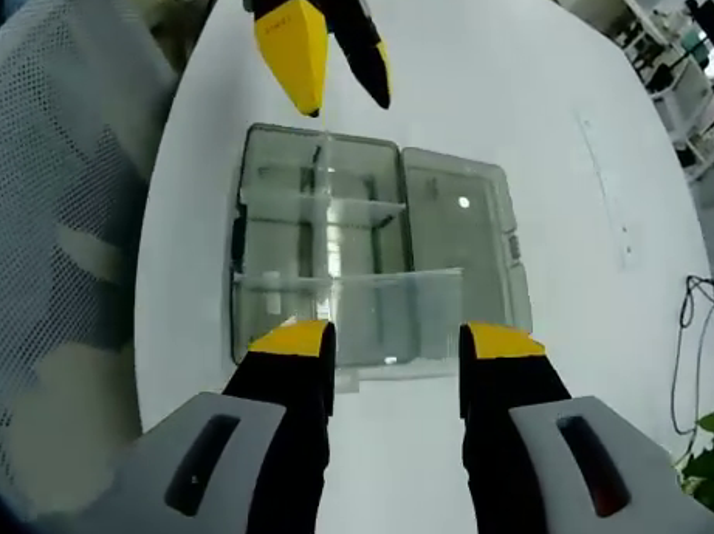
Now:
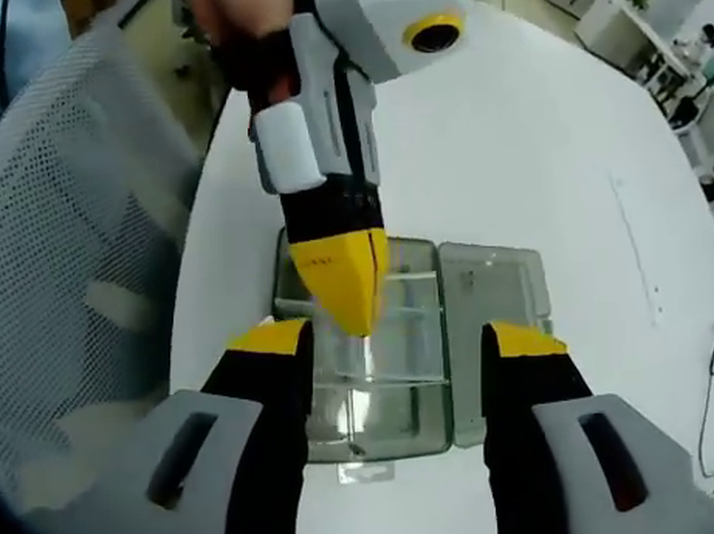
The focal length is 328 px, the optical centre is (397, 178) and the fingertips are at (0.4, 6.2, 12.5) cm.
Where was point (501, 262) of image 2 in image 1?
[465, 174]
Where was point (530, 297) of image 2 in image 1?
[495, 213]
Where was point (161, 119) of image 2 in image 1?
[142, 42]
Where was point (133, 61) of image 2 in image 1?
out of view
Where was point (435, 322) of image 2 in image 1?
[398, 222]
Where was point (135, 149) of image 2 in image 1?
[114, 75]
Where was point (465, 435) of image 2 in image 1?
[431, 348]
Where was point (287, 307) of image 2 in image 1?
[252, 198]
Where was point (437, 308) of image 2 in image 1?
[399, 208]
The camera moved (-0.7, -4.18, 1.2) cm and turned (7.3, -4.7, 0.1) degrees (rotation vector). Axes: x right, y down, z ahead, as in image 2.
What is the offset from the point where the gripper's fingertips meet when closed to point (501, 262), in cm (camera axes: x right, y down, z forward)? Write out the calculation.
Same point in image 1: (465, 174)
Lens distortion: too large to triangulate
Depth ≈ 27.7 cm
Right of the camera ≈ 9.3 cm
Down from the camera ≈ 7.5 cm
Offset = (right, down, depth) - fingertips = (9.3, 7.5, 27.7) - (0.4, 6.2, 12.5) = (8.9, 1.3, 15.2) cm
Would closing now pinch that exact spot? no
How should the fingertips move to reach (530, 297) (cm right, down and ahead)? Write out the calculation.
Same point in image 1: (495, 213)
Lens distortion: too large to triangulate
Depth ≈ 26.7 cm
Right of the camera ≈ 12.1 cm
Down from the camera ≈ 10.9 cm
Offset = (right, down, depth) - fingertips = (12.1, 10.9, 26.7) - (0.4, 6.2, 12.5) = (11.7, 4.7, 14.2) cm
Would closing now pinch that exact spot? no
